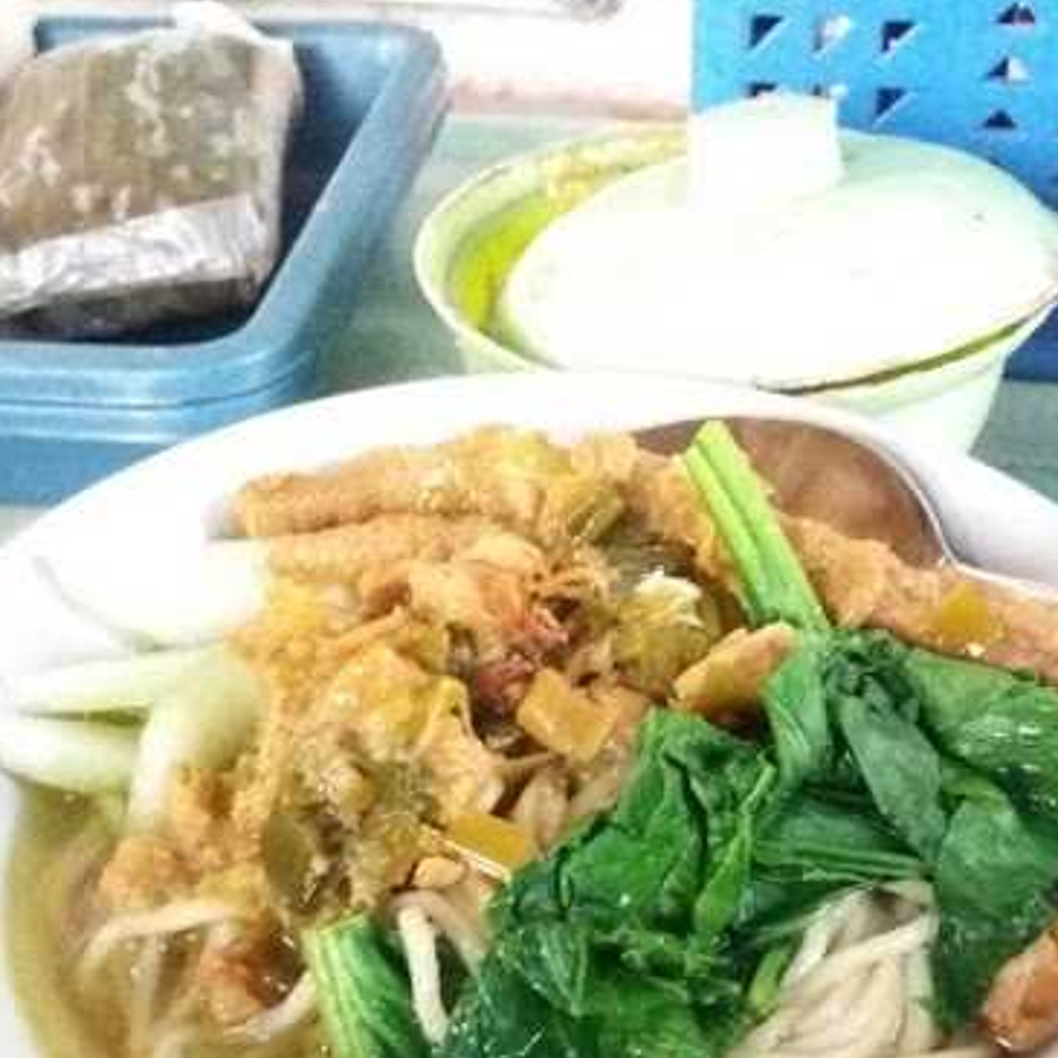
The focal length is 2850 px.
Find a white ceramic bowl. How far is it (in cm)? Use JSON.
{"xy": [529, 175], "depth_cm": 62.0}
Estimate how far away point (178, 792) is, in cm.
50.0
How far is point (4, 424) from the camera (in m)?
0.60
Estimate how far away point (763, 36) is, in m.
0.63
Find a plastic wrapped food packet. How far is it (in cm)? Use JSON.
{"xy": [120, 186], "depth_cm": 63.8}
